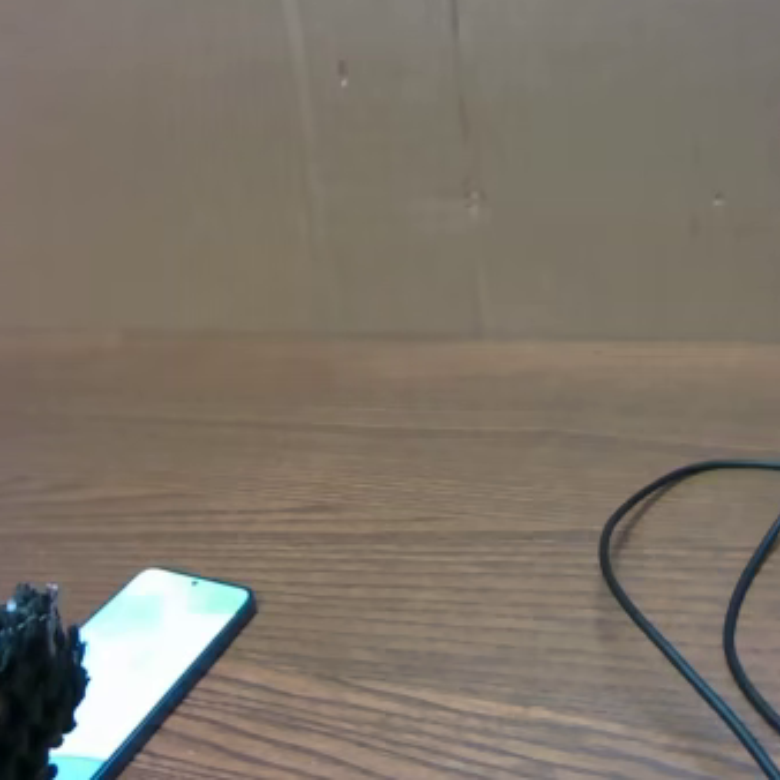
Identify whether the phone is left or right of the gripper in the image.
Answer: left
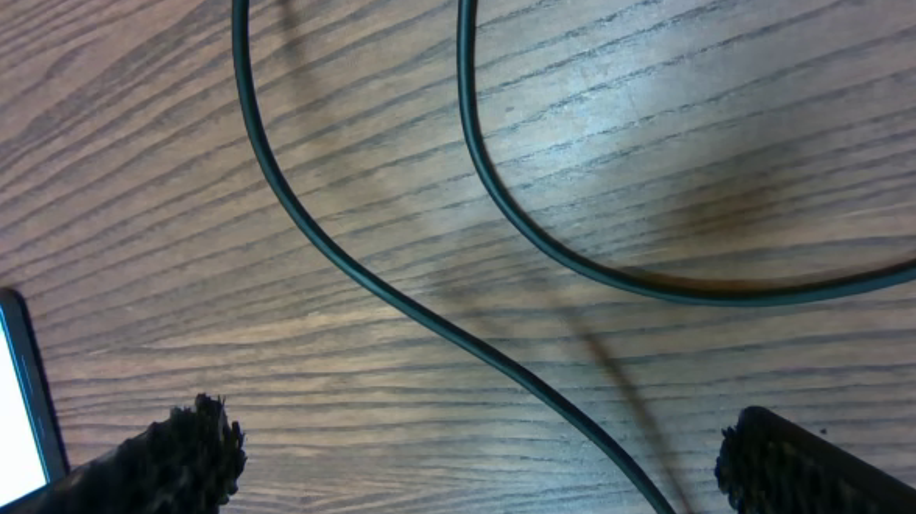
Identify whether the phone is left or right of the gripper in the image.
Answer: left
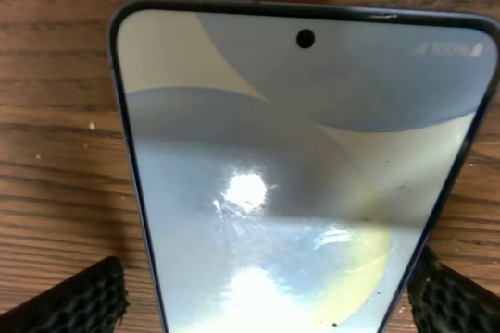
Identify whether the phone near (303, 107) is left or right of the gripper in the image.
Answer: right
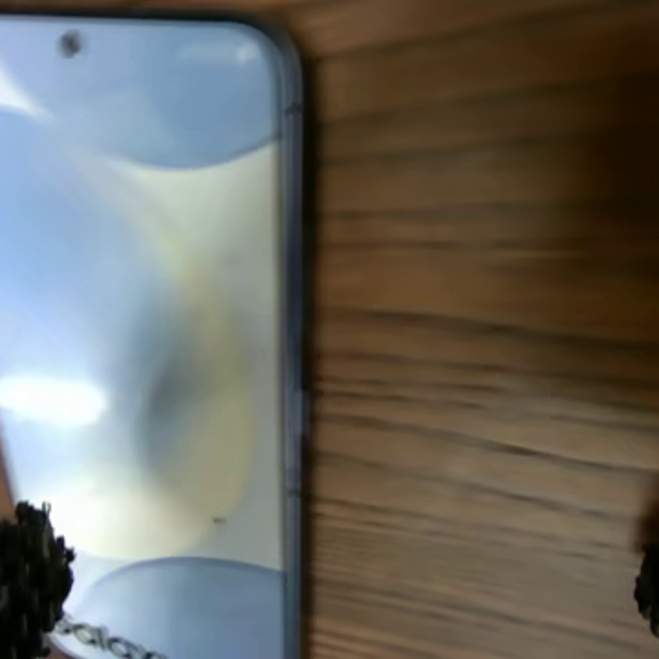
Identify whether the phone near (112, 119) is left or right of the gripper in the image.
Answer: left
